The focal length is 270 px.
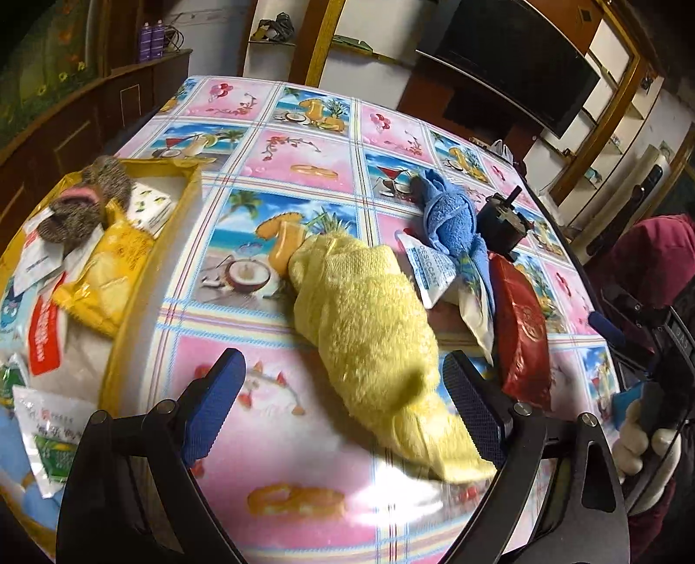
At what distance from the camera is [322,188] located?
264mm

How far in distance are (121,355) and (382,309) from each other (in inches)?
5.22

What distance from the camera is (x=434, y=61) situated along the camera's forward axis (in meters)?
1.038

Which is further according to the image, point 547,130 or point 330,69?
point 547,130

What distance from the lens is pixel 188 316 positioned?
0.152 metres

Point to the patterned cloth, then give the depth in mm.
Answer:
(304,152), 299 mm

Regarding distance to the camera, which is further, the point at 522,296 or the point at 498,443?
the point at 522,296

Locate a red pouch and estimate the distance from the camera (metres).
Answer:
(521, 330), 0.189 metres

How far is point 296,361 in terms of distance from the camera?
0.158 metres

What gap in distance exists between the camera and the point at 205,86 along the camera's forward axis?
326mm

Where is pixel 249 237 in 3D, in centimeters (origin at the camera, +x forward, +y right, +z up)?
(20.3, -7.6, 3.7)

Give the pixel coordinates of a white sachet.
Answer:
(428, 265)

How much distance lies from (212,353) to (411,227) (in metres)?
0.217

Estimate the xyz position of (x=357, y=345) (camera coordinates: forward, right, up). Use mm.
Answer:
(131, 7, -31)

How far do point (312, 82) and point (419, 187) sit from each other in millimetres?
1251

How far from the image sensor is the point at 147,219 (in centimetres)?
15.7

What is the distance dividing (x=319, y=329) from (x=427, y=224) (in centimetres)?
15.9

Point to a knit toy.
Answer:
[83, 204]

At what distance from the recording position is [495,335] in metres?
0.208

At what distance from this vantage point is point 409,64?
1081 mm

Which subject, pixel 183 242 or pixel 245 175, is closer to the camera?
pixel 183 242
